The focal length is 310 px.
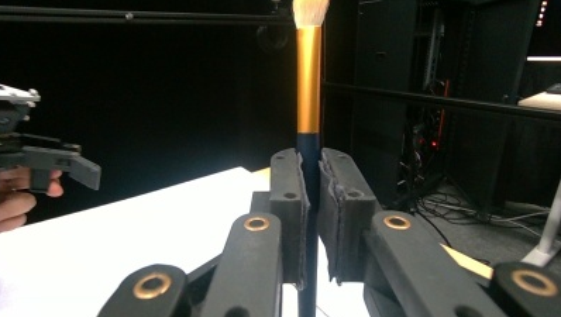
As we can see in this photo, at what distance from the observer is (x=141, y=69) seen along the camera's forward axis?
1022mm

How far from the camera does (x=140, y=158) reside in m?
1.08

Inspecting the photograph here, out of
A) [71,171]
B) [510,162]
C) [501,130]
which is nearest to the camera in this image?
[71,171]

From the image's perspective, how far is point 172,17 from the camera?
101.9 centimetres

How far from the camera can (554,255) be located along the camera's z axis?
1411 mm

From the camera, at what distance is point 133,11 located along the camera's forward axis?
0.96m

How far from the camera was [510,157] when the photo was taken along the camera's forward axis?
1534 mm

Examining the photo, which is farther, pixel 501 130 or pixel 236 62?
pixel 501 130

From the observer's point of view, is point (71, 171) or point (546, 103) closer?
point (71, 171)

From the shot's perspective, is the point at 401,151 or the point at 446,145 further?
the point at 446,145

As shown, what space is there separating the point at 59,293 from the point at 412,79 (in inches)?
66.14

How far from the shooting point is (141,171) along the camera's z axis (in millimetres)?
1096

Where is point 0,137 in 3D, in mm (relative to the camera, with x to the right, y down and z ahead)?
(-279, -21, 305)

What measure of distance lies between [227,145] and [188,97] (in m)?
0.25

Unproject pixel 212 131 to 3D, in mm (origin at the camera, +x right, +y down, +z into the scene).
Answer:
(-271, -107, 1220)

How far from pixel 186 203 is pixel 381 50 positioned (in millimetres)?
1406

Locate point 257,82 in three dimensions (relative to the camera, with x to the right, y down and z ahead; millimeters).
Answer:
(-97, -320, 1285)

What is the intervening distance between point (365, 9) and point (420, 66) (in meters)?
0.45

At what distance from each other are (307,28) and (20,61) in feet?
3.59

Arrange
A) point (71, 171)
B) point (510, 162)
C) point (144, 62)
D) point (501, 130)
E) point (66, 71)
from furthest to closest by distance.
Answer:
1. point (510, 162)
2. point (501, 130)
3. point (144, 62)
4. point (66, 71)
5. point (71, 171)

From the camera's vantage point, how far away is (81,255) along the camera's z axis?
422 mm

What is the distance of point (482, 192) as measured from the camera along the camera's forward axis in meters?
1.56

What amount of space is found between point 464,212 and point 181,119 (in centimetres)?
166.6
